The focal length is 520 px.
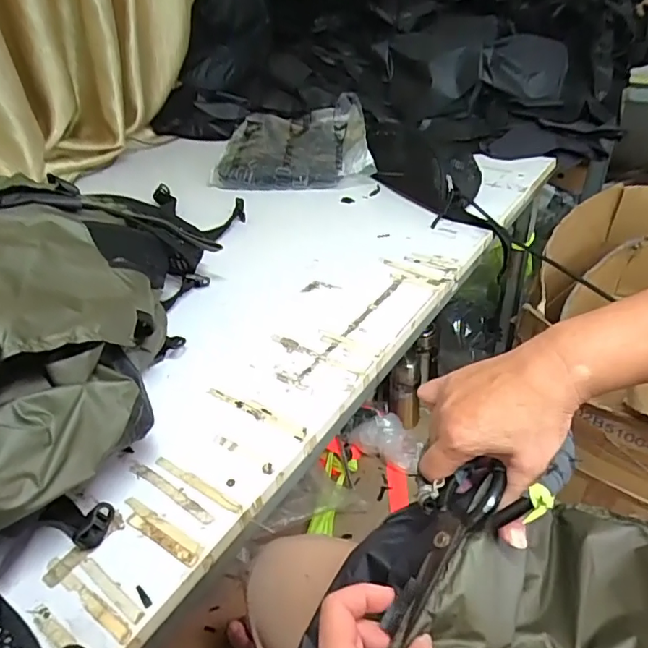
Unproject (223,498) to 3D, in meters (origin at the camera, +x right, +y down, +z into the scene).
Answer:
(-0.085, 0.148, 0.438)

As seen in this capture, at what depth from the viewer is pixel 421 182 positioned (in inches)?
31.37

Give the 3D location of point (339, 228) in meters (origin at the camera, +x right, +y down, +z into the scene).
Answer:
(0.023, -0.143, 0.780)

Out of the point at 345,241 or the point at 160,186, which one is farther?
the point at 160,186

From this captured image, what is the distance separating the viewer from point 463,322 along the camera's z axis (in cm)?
115.3

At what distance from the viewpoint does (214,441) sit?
0.485m

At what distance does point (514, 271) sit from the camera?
1073mm

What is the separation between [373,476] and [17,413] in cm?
82.5

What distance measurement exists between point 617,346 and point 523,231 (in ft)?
2.490

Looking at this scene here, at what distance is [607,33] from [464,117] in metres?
0.505

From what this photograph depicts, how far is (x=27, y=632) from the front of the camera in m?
0.363

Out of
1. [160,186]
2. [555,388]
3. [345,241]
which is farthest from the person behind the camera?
[160,186]

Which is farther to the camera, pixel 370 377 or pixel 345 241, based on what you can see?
pixel 345 241

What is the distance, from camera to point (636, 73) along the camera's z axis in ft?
4.327

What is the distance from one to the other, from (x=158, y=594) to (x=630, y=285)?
1.219 metres

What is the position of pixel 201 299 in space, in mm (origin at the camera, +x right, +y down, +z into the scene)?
(-158, -32, 666)

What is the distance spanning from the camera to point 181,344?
0.580 meters

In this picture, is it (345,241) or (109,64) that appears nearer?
(345,241)

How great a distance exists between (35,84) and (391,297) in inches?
28.91

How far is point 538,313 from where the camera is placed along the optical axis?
33.38 inches

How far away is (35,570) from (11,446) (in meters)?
0.116

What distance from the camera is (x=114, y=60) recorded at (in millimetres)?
916

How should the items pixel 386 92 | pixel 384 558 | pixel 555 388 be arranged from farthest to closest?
pixel 386 92, pixel 384 558, pixel 555 388
